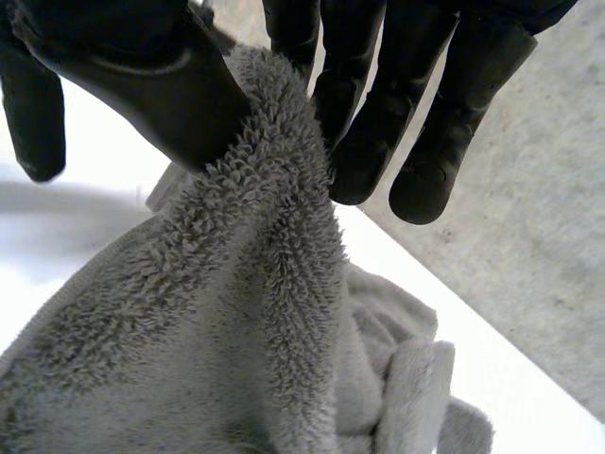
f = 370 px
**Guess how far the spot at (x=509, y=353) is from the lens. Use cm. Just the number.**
61.6

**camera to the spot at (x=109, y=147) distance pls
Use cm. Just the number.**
43.7

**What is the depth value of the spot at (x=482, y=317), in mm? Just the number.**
665

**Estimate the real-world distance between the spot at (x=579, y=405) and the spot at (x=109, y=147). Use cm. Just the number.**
79.4

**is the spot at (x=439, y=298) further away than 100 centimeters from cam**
No.

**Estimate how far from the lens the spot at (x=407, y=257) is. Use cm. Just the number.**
70.1

